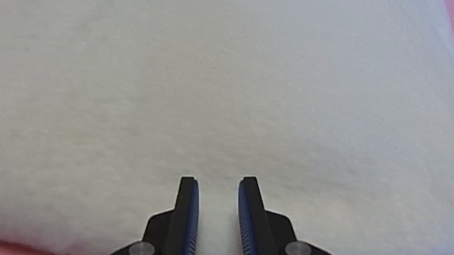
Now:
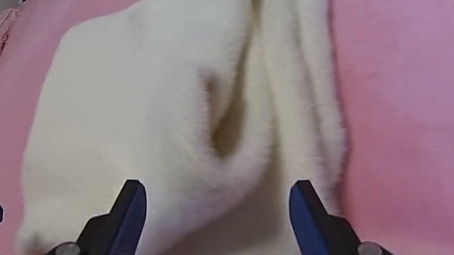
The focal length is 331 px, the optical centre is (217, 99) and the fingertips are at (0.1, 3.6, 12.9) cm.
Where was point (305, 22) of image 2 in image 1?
[443, 27]
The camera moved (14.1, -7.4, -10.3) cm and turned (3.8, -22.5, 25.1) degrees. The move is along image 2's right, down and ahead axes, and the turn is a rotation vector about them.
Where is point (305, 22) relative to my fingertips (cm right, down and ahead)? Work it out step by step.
Match in image 1: (443, 27)
Lens distortion: too large to triangulate
Depth: about 24.7 cm
Right of the camera: about 6.9 cm
Down from the camera: about -6.0 cm
From the fingertips = (right, down, depth) - fingertips = (6.9, -6.0, 24.7) - (0.1, 3.6, 12.9) = (6.8, -9.6, 11.8) cm
Between the fingers? no
